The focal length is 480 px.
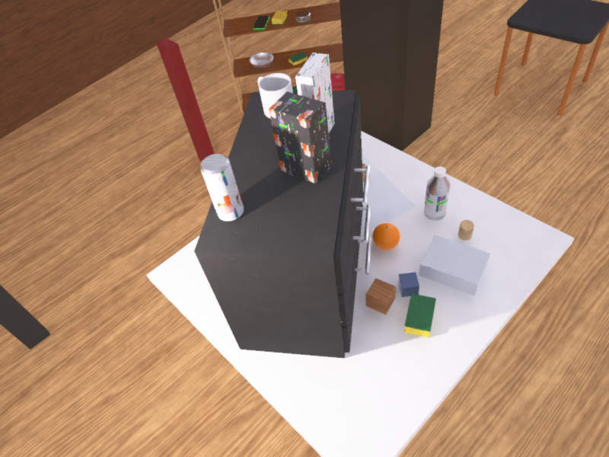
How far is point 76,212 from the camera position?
2.691 m

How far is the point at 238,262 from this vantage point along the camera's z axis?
0.913 metres

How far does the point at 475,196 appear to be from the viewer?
1.449 meters

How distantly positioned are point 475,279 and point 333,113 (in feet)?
1.766

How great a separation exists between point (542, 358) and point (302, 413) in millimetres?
1196

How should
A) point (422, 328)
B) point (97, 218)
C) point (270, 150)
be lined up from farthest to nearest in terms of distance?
point (97, 218) > point (422, 328) > point (270, 150)

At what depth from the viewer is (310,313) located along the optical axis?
1020 millimetres

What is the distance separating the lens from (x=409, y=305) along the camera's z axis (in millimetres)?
1192

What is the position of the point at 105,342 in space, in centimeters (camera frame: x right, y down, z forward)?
(-87.4, 50.0, 212.2)

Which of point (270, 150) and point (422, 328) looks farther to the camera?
point (422, 328)

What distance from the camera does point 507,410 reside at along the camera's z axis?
68.56 inches

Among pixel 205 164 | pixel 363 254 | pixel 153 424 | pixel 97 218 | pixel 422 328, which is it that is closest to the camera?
pixel 205 164

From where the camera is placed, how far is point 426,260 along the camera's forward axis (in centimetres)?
125.4

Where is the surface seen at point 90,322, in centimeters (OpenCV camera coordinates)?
(-97.1, 42.8, 219.9)

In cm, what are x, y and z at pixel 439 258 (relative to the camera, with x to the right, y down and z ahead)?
(35.1, 7.8, 125.4)

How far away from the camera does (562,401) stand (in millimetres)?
1740

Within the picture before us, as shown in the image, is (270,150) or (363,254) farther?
(363,254)

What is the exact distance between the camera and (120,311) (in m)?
2.221

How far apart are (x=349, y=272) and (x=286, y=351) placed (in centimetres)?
27.4

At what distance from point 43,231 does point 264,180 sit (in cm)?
208.4

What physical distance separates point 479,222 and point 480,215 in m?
0.027

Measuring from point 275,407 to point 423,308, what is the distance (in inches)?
16.68

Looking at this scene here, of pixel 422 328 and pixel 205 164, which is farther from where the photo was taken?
pixel 422 328
